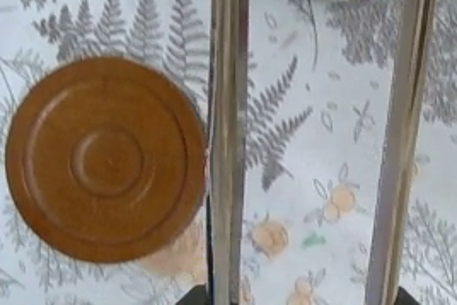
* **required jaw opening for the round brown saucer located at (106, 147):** 10.8 cm
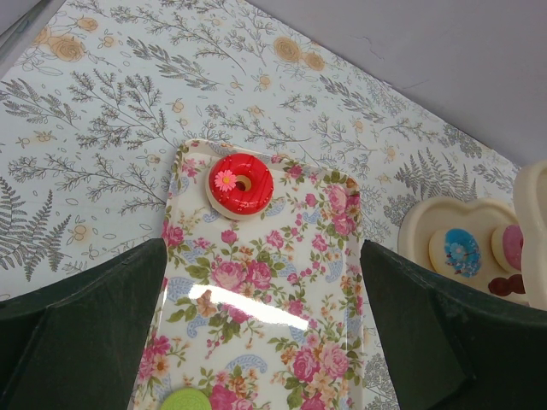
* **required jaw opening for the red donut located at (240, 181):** 6.6 cm
